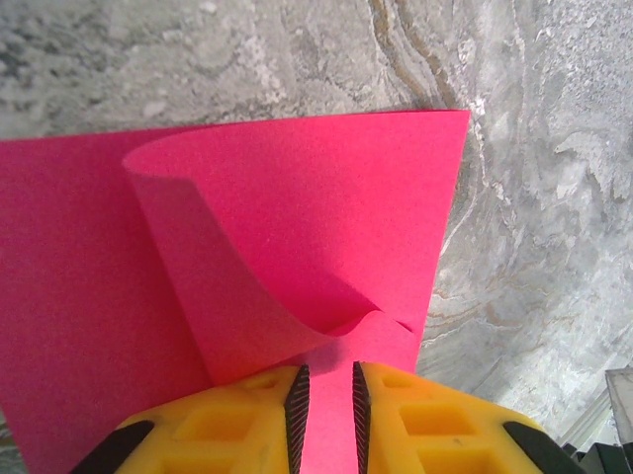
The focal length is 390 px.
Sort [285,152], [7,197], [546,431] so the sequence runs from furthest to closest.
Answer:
[546,431] → [285,152] → [7,197]

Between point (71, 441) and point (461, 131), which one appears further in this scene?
point (461, 131)

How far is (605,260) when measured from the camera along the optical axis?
23.9cm

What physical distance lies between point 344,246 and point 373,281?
0.62 inches

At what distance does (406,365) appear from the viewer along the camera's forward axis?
0.12m

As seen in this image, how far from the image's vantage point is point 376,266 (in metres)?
0.09

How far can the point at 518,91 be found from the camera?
10.7 centimetres

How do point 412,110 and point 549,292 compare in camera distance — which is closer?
point 412,110

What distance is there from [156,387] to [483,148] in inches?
3.83

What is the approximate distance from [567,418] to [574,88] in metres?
0.36

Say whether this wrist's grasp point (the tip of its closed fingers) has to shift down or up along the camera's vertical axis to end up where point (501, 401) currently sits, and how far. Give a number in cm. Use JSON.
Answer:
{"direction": "down", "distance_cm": 5.4}

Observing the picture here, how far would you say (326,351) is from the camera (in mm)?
91

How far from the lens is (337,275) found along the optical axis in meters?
0.08

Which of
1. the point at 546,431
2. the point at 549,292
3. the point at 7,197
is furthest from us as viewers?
the point at 546,431

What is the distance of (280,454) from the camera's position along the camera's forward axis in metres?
0.06

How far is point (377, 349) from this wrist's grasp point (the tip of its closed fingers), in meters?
0.02

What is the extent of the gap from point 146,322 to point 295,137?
38 millimetres

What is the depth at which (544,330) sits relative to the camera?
210 millimetres

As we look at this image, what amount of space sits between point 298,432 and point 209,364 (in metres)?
0.03

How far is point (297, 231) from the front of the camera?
7.2 centimetres

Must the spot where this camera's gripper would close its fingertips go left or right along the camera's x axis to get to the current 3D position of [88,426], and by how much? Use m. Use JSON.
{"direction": "left", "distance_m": 0.038}

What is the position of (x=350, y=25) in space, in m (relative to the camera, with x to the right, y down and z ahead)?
(0.005, -0.037, 0.066)

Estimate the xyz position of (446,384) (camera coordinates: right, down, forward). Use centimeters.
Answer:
(4.9, 5.8, 15.1)

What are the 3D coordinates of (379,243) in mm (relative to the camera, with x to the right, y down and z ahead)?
(13, 1, 87)

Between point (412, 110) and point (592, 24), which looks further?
point (592, 24)

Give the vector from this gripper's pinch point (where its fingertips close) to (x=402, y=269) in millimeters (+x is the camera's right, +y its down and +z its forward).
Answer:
(19, -27, 4)

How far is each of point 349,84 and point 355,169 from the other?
0.01m
